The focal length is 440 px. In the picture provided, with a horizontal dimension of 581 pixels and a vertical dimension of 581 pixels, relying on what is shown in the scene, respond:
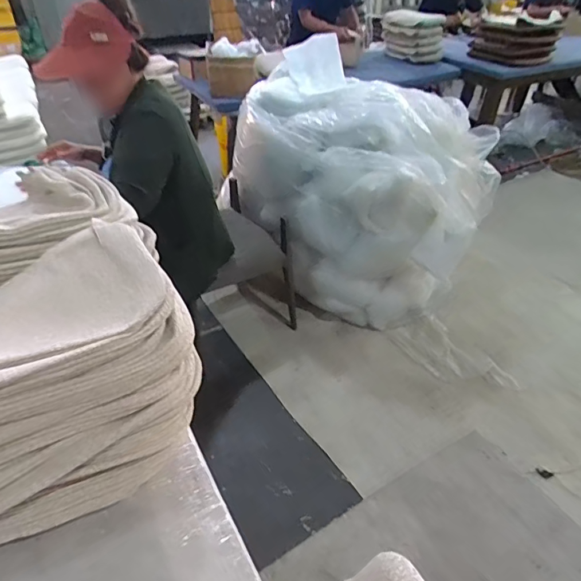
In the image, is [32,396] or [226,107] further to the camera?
[226,107]

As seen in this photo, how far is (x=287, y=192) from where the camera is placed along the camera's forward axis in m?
1.653

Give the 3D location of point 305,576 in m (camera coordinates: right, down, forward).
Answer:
(0.045, 0.847, 1.317)

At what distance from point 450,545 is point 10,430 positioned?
132.3 centimetres

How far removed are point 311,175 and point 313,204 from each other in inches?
4.39

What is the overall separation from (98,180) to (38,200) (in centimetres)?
13.3

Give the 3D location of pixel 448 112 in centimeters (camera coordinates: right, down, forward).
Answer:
(60.8, -68.2, 170.7)

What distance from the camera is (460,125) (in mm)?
1628

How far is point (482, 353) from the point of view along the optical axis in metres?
1.933

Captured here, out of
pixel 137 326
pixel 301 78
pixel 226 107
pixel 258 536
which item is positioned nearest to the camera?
pixel 137 326

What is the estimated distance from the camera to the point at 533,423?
168.7 centimetres

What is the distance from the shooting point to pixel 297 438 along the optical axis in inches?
63.00

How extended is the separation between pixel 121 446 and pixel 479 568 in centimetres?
121.1

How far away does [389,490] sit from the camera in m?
1.436

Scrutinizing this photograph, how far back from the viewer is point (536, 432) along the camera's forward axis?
164.4 centimetres

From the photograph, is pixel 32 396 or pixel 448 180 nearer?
pixel 32 396

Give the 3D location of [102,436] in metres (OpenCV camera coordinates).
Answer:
(-0.239, 0.186, 0.566)

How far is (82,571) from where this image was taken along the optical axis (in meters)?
0.591

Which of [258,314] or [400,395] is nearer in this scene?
[400,395]

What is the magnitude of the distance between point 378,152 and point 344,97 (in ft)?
0.874

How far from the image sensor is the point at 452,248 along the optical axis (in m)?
1.759

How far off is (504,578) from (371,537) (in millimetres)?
386

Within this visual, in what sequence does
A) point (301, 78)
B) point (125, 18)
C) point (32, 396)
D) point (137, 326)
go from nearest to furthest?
point (32, 396)
point (137, 326)
point (125, 18)
point (301, 78)
